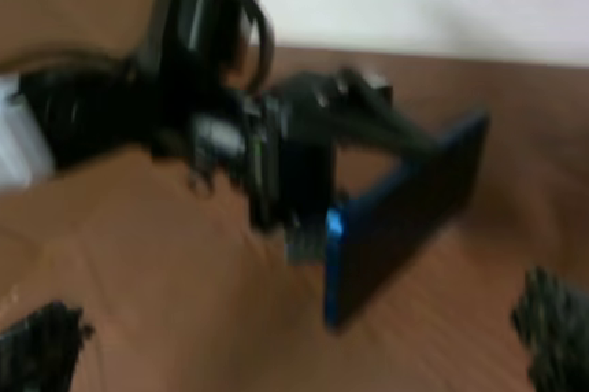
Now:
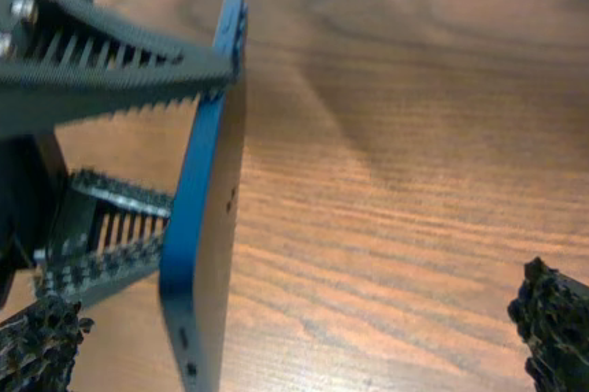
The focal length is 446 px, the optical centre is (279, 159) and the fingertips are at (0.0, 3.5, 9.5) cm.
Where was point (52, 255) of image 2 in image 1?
[302, 227]
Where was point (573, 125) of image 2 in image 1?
out of view
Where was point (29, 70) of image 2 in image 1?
[331, 116]
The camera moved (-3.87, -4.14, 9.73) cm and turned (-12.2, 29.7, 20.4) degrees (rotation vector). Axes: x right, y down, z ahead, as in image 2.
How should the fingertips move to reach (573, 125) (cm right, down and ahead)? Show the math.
In image 1: out of view, so can't triangulate
Estimated depth: about 27.4 cm
Right of the camera: about 18.3 cm
Down from the camera: about -2.1 cm
From the fingertips = (right, down, depth) - fingertips = (18.3, -2.1, 27.4) - (0.0, 3.5, 9.5) = (18.3, -5.6, 17.9) cm
Between the fingers? no
